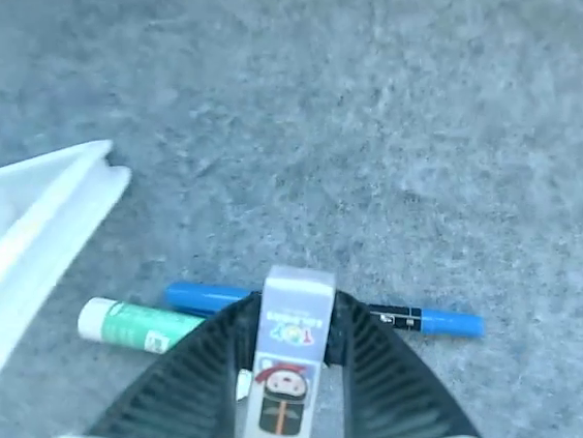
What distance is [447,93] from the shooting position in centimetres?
18.5

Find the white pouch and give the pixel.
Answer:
(35,220)

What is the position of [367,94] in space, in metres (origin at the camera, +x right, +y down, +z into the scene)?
(0.032, -0.052, 0.193)

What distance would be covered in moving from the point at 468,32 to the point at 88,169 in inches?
6.59

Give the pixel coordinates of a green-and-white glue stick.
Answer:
[132, 325]

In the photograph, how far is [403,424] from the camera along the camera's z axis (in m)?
0.082

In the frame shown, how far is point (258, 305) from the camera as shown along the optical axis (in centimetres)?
12.1

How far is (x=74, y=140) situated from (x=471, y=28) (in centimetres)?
18.3

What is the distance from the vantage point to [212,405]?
8.8 centimetres

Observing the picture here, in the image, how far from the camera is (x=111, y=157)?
0.736 ft

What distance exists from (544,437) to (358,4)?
0.197 m

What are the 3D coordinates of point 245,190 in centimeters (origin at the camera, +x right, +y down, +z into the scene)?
(-2.1, -1.3, 21.1)

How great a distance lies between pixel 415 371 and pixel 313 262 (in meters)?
0.114

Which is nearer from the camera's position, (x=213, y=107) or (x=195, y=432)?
(x=195, y=432)

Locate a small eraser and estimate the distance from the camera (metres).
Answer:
[289,376], 0.114 metres

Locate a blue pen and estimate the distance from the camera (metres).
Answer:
(417, 318), 0.192 metres

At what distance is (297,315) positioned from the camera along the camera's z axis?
0.113 metres

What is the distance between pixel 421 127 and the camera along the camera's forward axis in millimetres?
190

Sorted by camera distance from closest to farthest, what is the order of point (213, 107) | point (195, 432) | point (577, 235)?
point (195, 432) → point (577, 235) → point (213, 107)

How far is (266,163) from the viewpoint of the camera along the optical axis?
0.207 m
